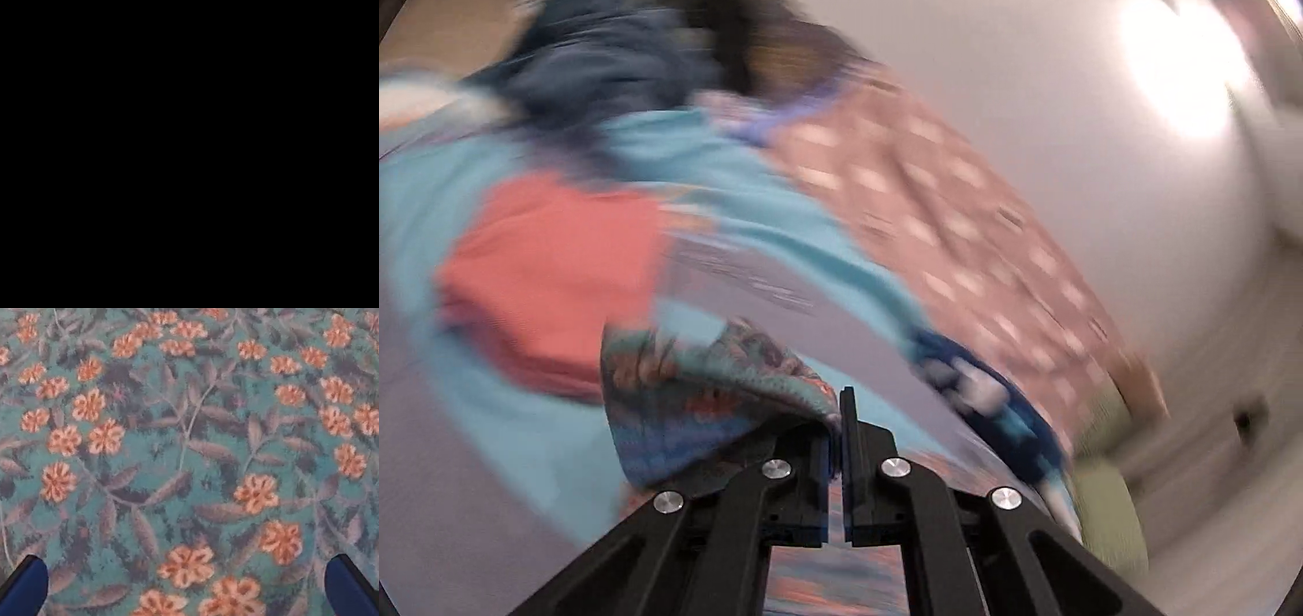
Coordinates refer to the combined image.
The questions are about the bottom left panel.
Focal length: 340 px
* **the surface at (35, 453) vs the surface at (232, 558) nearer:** surface at (232, 558)
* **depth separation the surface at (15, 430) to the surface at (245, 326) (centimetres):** 5
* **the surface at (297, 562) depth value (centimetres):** 13
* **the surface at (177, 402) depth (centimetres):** 17
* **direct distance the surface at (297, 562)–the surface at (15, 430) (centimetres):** 15
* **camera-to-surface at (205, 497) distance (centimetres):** 14
